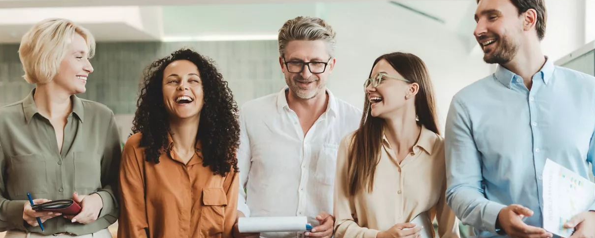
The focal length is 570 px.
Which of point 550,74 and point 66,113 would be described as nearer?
point 550,74

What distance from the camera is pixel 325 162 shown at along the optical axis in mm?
2310

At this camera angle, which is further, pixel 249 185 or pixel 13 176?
pixel 249 185

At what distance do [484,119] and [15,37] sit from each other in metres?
9.35

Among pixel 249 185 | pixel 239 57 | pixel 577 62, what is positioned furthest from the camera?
pixel 239 57

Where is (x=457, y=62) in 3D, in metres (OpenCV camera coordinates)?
(3.12, -1.09, 11.16)

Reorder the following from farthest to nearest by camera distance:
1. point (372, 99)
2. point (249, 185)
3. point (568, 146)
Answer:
point (249, 185) → point (372, 99) → point (568, 146)

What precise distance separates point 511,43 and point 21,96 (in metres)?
9.59

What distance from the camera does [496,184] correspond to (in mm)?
1716

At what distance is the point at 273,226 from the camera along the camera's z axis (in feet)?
6.43

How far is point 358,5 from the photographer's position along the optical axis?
11.3 meters

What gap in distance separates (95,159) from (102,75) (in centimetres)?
807

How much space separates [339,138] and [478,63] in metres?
9.50

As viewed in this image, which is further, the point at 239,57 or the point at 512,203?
the point at 239,57

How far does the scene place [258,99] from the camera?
99.1 inches

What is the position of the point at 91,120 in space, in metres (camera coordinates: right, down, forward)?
(-0.75, 0.00, 2.10)

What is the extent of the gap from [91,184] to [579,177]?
5.17ft

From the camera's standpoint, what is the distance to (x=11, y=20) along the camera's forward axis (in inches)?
331

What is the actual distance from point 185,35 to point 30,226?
7.92 meters

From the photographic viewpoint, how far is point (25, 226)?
74.8 inches

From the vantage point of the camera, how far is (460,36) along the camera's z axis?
11.2m

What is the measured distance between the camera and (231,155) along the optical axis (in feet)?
6.90

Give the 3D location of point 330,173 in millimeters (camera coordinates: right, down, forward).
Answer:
(131, 218, 2307)
